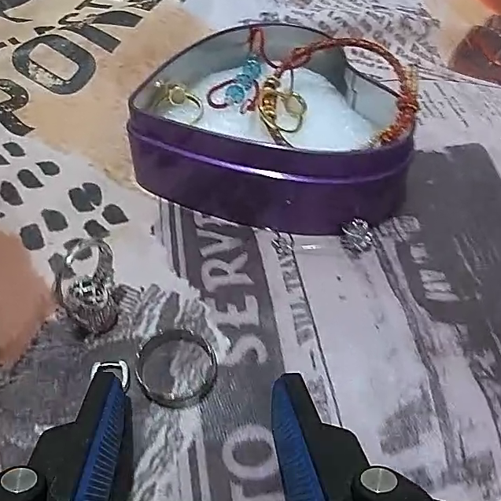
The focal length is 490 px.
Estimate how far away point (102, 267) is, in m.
0.15
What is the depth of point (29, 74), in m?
0.21
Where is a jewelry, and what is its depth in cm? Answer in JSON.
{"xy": [174, 400], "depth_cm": 12.5}
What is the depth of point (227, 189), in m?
0.16
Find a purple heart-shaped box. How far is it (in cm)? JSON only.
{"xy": [235, 180], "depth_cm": 15.6}
